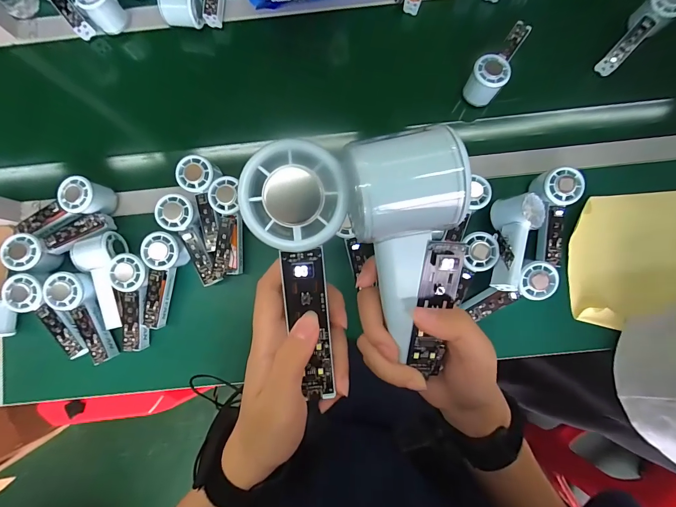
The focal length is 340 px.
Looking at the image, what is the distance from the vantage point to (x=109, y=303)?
549 millimetres

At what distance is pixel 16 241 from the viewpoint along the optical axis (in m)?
0.51

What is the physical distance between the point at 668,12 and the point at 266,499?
2.775 feet

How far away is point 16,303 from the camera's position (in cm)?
50.3

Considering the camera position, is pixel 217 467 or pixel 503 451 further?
pixel 503 451

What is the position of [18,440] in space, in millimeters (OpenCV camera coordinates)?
(-949, 556, 1005)

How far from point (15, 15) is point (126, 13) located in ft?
0.70

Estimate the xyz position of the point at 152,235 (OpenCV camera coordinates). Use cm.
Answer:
(-28.2, -2.7, 51.5)

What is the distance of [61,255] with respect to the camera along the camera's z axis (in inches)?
21.81

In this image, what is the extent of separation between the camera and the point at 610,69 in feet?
1.84

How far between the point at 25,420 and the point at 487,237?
53.88 inches

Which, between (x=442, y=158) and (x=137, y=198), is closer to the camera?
(x=442, y=158)

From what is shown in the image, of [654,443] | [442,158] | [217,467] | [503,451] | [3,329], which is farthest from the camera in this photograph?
[3,329]

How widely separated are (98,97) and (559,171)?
99.9 cm

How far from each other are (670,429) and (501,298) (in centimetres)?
25.6

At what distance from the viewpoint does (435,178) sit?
17.4 centimetres

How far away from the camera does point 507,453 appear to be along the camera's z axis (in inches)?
9.84

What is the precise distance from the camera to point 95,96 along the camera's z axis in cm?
81.8

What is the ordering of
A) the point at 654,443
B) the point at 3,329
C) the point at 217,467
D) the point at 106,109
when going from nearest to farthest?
the point at 217,467
the point at 654,443
the point at 3,329
the point at 106,109

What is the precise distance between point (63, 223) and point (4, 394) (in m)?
0.29

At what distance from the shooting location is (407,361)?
0.716 ft

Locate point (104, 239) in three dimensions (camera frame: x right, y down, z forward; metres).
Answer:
(-0.360, -0.021, 0.521)

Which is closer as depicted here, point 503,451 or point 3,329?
point 503,451
